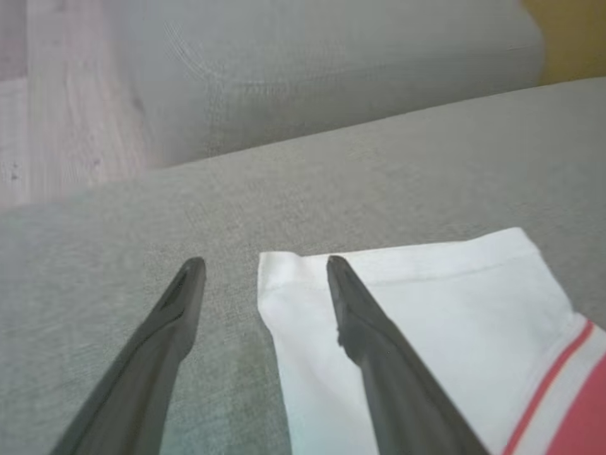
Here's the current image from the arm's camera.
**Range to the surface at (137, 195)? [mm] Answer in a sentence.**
Its depth is about 176 millimeters.

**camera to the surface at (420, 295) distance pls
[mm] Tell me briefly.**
Roughly 164 millimeters.

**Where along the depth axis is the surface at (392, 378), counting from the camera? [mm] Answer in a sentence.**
The depth is 65 millimeters.

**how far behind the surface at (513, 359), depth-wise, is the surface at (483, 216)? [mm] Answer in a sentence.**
My estimate is 50 millimeters.

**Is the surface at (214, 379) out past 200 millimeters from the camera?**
no

